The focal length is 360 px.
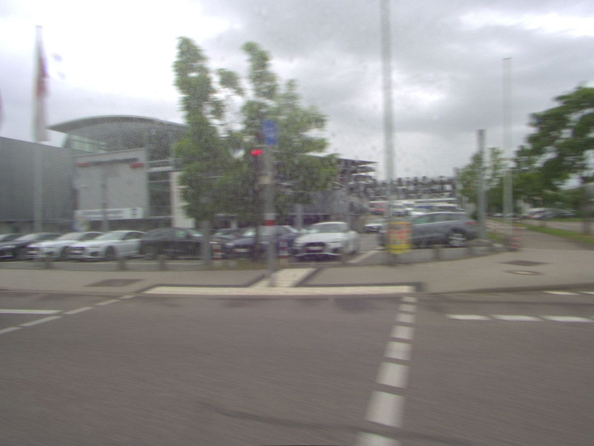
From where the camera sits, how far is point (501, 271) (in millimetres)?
9473

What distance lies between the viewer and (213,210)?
1095cm

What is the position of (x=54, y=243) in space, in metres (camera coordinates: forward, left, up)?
(17.13, 11.35, -0.95)

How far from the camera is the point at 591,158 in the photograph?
65.4 feet

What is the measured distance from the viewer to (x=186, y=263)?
14.0 meters

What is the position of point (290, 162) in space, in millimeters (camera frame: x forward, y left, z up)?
(10551, 197, 1667)

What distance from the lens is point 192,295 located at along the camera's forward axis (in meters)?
8.02

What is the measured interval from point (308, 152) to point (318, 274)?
4.20m

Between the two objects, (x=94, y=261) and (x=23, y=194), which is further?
(x=23, y=194)

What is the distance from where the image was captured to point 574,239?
62.6 ft

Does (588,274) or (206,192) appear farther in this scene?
(206,192)

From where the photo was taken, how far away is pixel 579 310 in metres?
5.73

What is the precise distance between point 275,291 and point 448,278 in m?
4.10

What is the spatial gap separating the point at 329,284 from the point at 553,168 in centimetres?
1740

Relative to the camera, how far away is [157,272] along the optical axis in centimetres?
1102

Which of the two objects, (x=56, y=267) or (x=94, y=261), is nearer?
(x=56, y=267)

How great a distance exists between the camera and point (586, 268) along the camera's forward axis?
996 centimetres

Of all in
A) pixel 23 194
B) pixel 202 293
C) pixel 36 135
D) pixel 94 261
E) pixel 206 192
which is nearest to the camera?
pixel 202 293

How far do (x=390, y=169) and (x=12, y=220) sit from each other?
4690 centimetres

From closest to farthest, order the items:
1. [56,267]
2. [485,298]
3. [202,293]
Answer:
[485,298], [202,293], [56,267]

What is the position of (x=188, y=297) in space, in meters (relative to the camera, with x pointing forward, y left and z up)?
(7.73, 2.31, -1.52)

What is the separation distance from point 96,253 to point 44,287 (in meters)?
6.59

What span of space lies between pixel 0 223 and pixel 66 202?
331 inches
